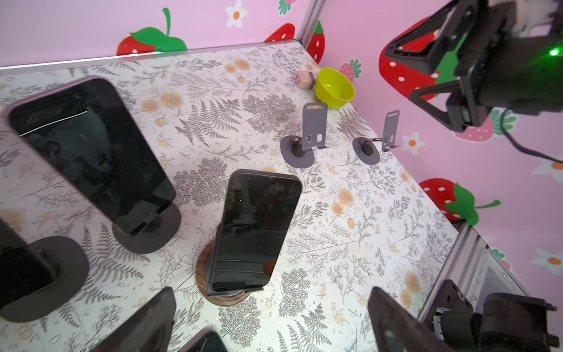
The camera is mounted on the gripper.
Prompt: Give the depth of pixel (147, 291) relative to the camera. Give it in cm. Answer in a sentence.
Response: It's about 26.0 cm away.

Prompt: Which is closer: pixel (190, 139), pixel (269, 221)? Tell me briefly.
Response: Closer: pixel (269, 221)

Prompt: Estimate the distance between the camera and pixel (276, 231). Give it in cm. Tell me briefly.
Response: Estimated at 21.1 cm.

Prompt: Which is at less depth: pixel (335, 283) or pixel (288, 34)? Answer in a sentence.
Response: Pixel (335, 283) is closest.

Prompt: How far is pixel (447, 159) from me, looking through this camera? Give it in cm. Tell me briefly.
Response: Somewhere near 52.0 cm.

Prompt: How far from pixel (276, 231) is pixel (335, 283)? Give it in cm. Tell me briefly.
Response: Estimated: 20.9 cm.

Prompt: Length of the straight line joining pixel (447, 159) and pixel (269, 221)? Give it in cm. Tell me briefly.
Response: Close to 57.3 cm.

